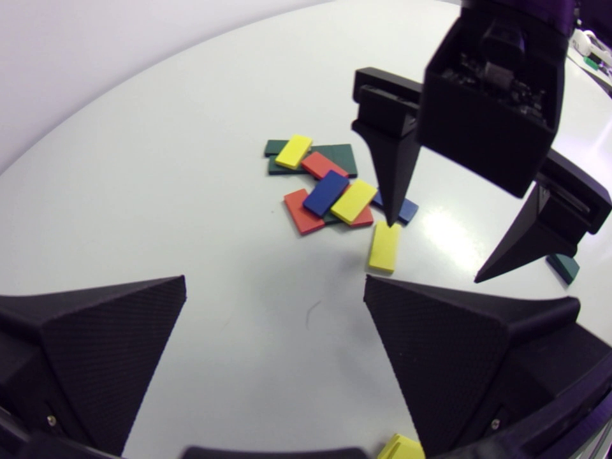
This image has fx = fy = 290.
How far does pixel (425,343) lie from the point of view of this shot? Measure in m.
~0.072 m.
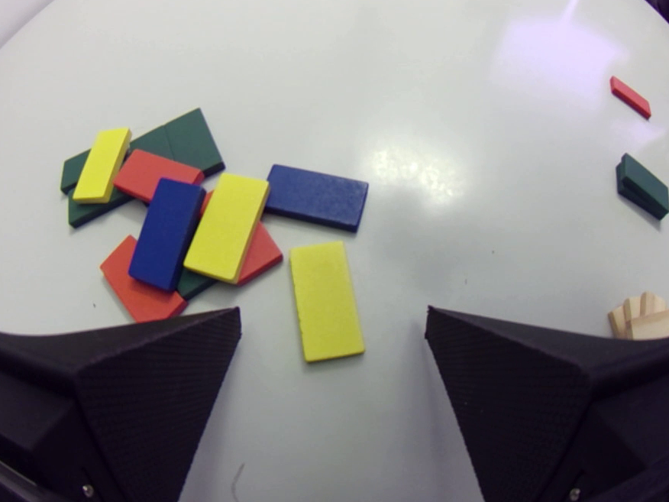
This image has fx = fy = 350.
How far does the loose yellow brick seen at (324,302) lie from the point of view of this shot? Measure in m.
~0.122 m.
